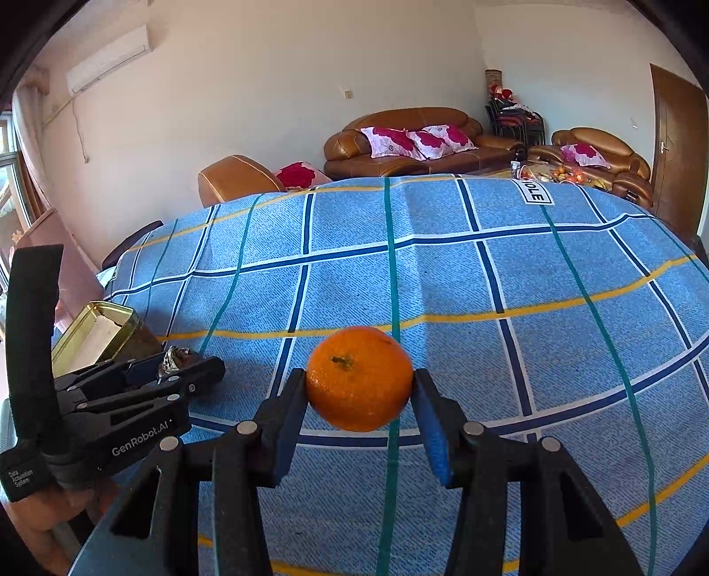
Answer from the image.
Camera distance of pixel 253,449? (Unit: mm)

68mm

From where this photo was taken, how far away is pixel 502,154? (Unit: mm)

2170mm

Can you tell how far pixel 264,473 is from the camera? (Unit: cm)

6cm

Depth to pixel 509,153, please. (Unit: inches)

88in

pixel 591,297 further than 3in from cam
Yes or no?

yes

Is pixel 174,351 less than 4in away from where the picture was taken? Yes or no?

no

